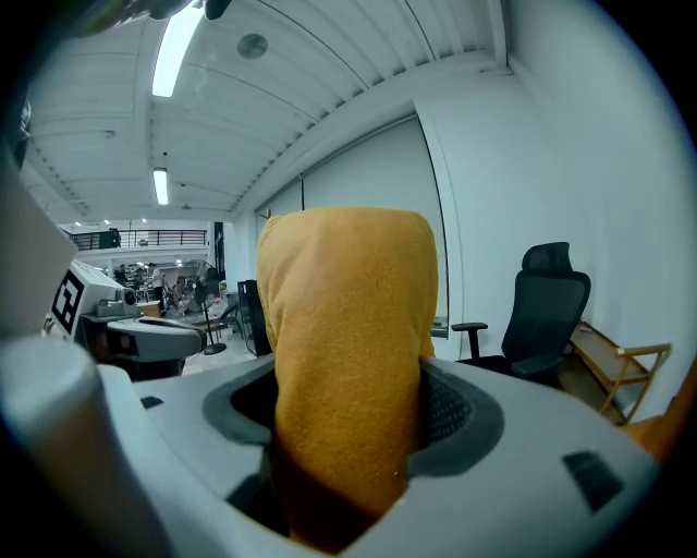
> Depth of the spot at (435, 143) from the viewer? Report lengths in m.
From the viewpoint of this photo, the spot at (435, 143) is 0.961 meters away.
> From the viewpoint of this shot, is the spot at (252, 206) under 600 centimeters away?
yes
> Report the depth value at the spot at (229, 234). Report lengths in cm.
Looking through the camera, the spot at (229, 234) is about 408.1 centimeters away.
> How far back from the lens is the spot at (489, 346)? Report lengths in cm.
The spot at (489, 346) sits 86.2 centimeters from the camera.
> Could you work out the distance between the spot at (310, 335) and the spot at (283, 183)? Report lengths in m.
The distance of the spot at (310, 335) from the spot at (283, 183) is about 2.963 meters.
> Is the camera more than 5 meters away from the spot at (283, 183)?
no
